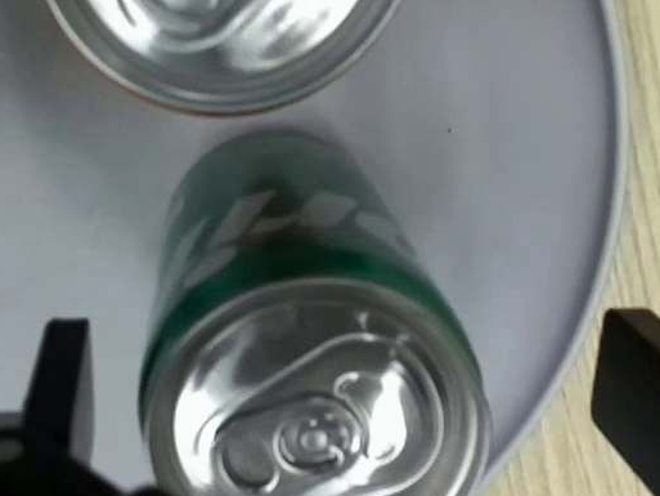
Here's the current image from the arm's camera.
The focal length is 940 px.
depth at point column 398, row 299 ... 15 centimetres.
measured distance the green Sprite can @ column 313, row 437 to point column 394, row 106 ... 11 centimetres.
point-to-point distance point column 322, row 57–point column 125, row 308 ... 13 centimetres.
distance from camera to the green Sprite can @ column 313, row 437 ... 15 centimetres.
